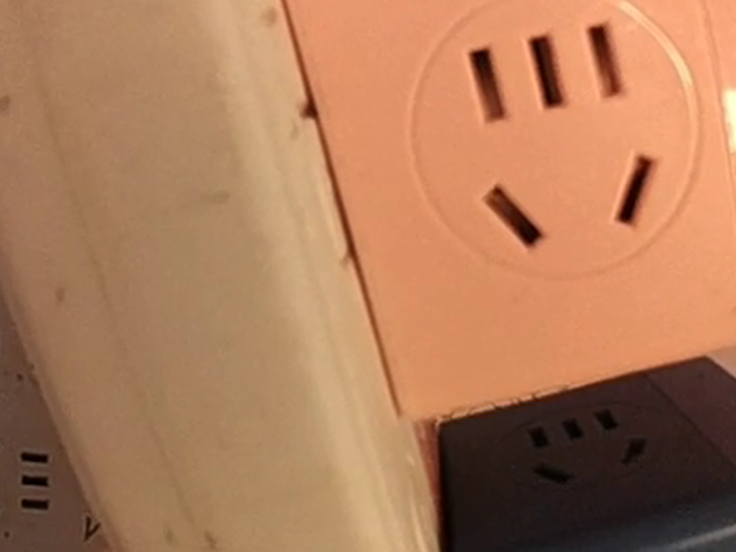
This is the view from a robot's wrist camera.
Question: Depth to the point at x=356, y=28, please. I need it in cm. Roughly is fine. Tell me briefly.
Answer: The point at x=356, y=28 sits 7 centimetres from the camera.

Question: Give me the depth of the point at x=191, y=392. I need it in cm. Roughly is fine. Tell me briefly.
Answer: The point at x=191, y=392 sits 6 centimetres from the camera.

Question: am i right that the point at x=283, y=467 is further from camera than the point at x=19, y=402
Answer yes or no.
Answer: no

Question: The point at x=191, y=392 to the point at x=19, y=402, how far? I need it in cm. Roughly is fine. Tell me briefly.
Answer: Measured in 3D, the distance from the point at x=191, y=392 to the point at x=19, y=402 is 14 centimetres.

Question: The point at x=479, y=93 is how far from the camera? I need it in cm. Roughly is fine. Tell me briefly.
Answer: The camera sees the point at x=479, y=93 at a depth of 7 centimetres.

Question: Estimate depth: the point at x=617, y=310. I need it in cm. Roughly is fine. Tell me briefly.
Answer: The range from the camera to the point at x=617, y=310 is 7 centimetres.

Question: What distance is the point at x=396, y=329 from the camera at? I need it in cm. Roughly is fine. Tell me briefly.
Answer: The distance from the camera to the point at x=396, y=329 is 7 centimetres.

